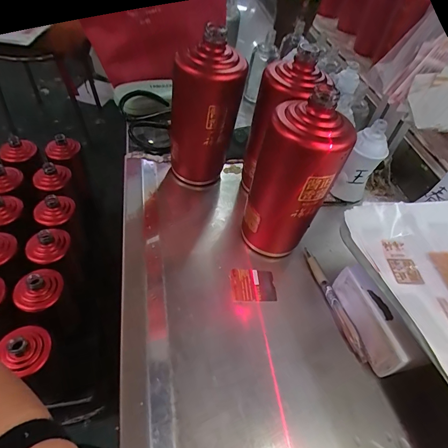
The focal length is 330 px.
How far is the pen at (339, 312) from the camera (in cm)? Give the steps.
Edge pixels: (304, 252), (367, 362)
Physical span across the view ≈ 14.5 cm
Span in pixels = sqrt((367 - 304)^2 + (362 - 252)^2) = 127 px
Depth = focal length * physical span / span in pixels = 330 * 14.5 / 127 = 37.7 cm
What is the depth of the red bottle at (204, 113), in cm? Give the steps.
Edge pixels: (219, 25), (186, 183)
Physical span across the view ≈ 20.7 cm
Span in pixels = sqrt((219 - 186)^2 + (183 - 25)^2) = 161 px
Depth = focal length * physical span / span in pixels = 330 * 20.7 / 161 = 42.4 cm
